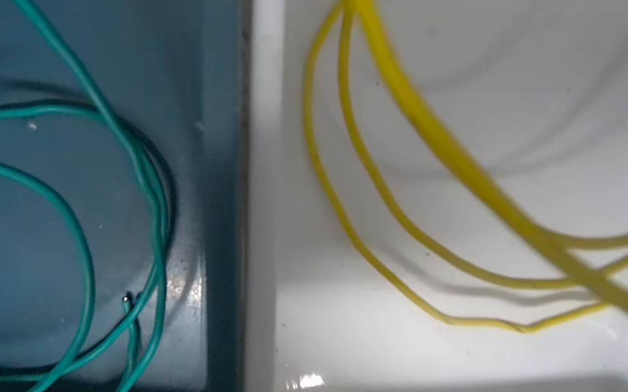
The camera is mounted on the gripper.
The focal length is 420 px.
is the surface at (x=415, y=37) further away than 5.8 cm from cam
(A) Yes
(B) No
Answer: (A) Yes
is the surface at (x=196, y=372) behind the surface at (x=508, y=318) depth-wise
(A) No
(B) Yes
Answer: (A) No
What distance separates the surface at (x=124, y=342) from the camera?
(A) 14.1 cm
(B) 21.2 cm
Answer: (A) 14.1 cm
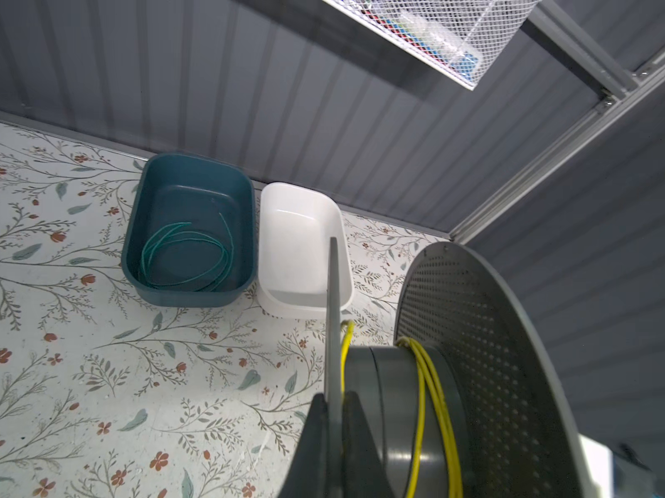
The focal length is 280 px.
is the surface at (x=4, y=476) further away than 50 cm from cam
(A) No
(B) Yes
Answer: (A) No
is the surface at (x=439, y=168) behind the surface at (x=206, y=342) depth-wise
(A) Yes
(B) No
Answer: (A) Yes
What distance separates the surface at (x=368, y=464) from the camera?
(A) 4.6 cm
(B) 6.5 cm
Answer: (B) 6.5 cm
